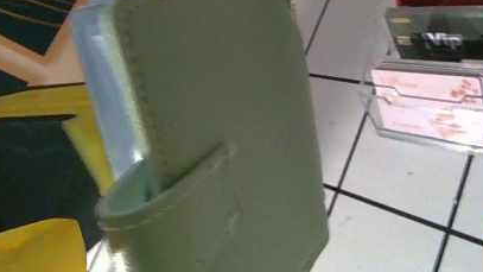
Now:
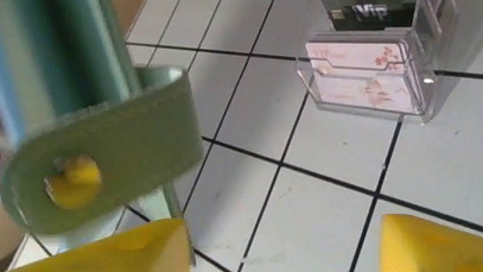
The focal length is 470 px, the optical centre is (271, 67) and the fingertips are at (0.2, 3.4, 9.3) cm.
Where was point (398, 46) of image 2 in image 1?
[478, 80]
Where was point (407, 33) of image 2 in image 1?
out of view
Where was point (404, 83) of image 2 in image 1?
[481, 118]
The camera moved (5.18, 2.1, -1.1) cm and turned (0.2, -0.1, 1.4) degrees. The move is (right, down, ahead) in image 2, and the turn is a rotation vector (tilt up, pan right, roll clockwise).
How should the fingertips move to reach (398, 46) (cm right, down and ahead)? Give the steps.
Same point in image 1: (478, 80)
Lens distortion: small
Without the rotation = (478, 80) rotated by (-0.2, 0.1, -1.4) degrees = (479, 77)
Parallax in x = 479 - 398 = 81 px
Pixels from centre = 479 - 271 = 208 px
Depth = (focal length · move right - pixels from centre · move ahead) / parallax = (470 · 5.18 - 208 · (-1.1)) / 81 = (2434.6 - (-228.8)) / 81 = 2663.4 / 81 = 32.9 cm
Right of the camera = (x - centre x) · depth / focal length = (398 - 271) · 32.9 / 470 = 8.9 cm
Down from the camera = (y - centre y) · depth / focal length = (46 - 67) · 32.9 / 470 = -1.5 cm
From the fingertips = (right, down, depth) - fingertips = (8.9, -1.5, 32.9) - (0.2, 3.4, 9.3) = (8.7, -4.9, 23.6) cm
Between the fingers? no
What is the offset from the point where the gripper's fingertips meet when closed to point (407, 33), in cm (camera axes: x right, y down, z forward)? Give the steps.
Same point in image 1: out of view, so can't triangulate
Depth ≈ 32.0 cm
Right of the camera = (x - centre x) · depth / focal length = (407 - 271) · 32.0 / 470 = 9.3 cm
Down from the camera = (y - centre y) · depth / focal length = (33 - 67) · 32.0 / 470 = -2.3 cm
From the fingertips = (right, down, depth) - fingertips = (9.3, -2.3, 32.0) - (0.2, 3.4, 9.3) = (9.1, -5.7, 22.7) cm
Between the fingers? no
